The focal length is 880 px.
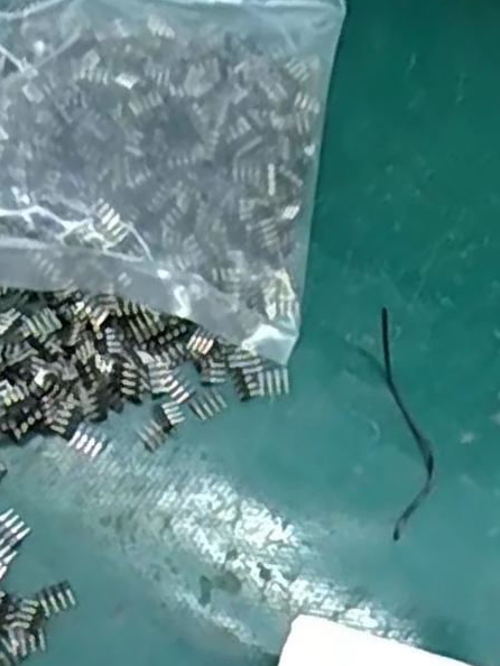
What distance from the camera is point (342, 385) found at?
0.908 feet

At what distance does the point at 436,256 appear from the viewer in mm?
303

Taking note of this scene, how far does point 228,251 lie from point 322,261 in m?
0.03

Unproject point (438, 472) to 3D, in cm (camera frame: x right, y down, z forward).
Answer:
(5.6, 4.2, 26.6)

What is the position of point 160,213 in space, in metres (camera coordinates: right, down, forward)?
(-0.029, -0.039, 0.292)

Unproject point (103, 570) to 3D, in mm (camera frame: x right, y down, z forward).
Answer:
(-41, 67, 243)

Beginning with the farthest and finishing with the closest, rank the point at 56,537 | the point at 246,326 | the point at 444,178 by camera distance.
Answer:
the point at 444,178 → the point at 246,326 → the point at 56,537

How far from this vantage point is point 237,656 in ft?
0.77

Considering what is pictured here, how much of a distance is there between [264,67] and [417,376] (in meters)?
0.12

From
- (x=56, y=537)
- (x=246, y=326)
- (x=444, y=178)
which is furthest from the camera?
(x=444, y=178)

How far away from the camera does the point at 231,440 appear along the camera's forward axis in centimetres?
26.6

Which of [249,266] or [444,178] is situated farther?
[444,178]

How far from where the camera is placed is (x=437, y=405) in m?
0.28

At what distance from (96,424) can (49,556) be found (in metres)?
0.04

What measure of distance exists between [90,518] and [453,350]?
0.412 ft

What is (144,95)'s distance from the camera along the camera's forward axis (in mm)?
296

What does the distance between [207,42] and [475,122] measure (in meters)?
0.10

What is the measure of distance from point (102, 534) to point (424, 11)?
0.23 meters

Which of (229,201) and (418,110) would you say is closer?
(229,201)

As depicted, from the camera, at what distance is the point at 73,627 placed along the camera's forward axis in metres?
0.23

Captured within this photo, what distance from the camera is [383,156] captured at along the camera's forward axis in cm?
31.6

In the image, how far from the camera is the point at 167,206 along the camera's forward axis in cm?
29.1

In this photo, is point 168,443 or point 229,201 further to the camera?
point 229,201
